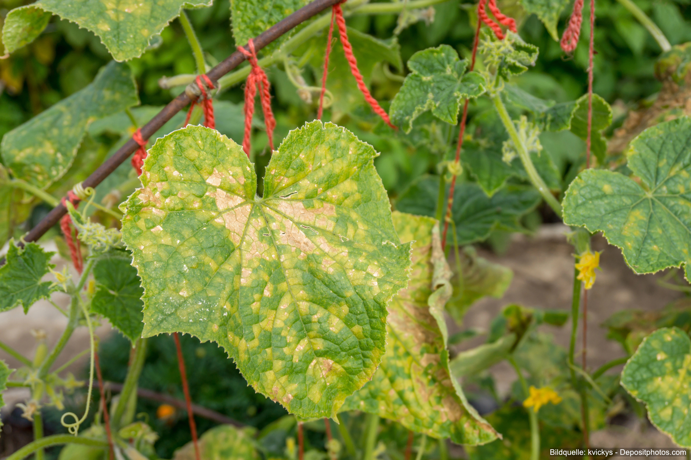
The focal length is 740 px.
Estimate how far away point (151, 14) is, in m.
0.411
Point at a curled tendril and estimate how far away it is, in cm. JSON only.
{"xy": [72, 414], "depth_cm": 42.9}
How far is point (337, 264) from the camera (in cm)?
37.8
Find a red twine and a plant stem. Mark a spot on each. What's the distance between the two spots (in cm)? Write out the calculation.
Red twine: at (250, 95), depth: about 41.2 cm
Plant stem: at (526, 156), depth: about 47.5 cm
Difference across the image: about 17.0 cm
Depth difference = 47.5 - 41.2 = 6.3 cm
Straight-line distance = sqrt(difference across the image^2 + depth difference^2) = sqrt(17.0^2 + 6.3^2) = 18.1 cm
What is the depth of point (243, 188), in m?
0.380
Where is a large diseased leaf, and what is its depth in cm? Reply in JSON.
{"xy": [271, 258], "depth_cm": 37.9}
